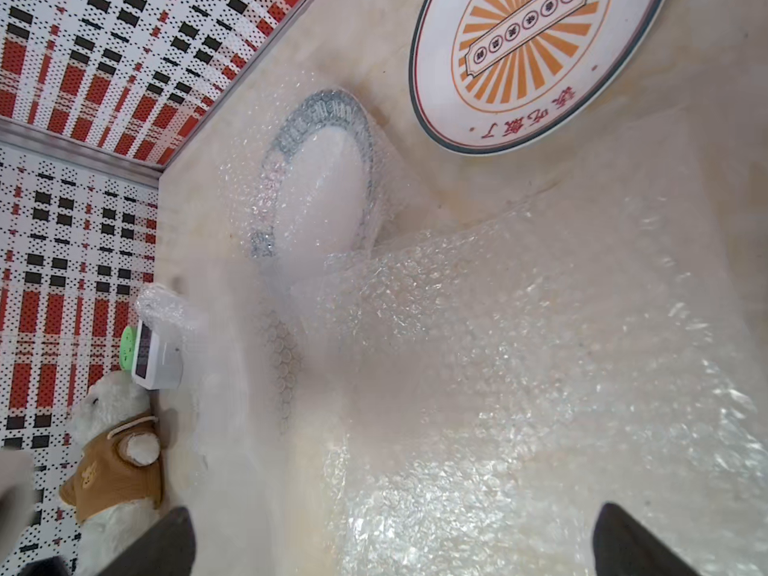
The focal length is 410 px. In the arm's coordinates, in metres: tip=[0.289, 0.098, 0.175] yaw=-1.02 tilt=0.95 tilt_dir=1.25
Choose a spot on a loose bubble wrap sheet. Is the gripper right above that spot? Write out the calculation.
Loose bubble wrap sheet: at (522, 389)
Spot straight below the gripper: (594, 462)
Error right in the picture ≈ -0.036 m
Error up in the picture ≈ 0.036 m
Picture right, in the arm's axes = (cos(yaw), sin(yaw)) = (cos(-1.02), sin(-1.02)) = (0.523, -0.852)
Picture up, in the arm's axes = (-sin(yaw), cos(yaw)) = (0.852, 0.523)
Move = error right · picture right + error up · picture up = -0.036 · (0.523, -0.852) + 0.036 · (0.852, 0.523) = (0.012, 0.050) m
New position = tip + move = (0.289, 0.098) + (0.012, 0.050) = (0.301, 0.148) m
Distance to move = √(0.012² + 0.050²) = 0.051 m
Lined up (within 0.02 m)? 0.051 ≥ 0.02, so no
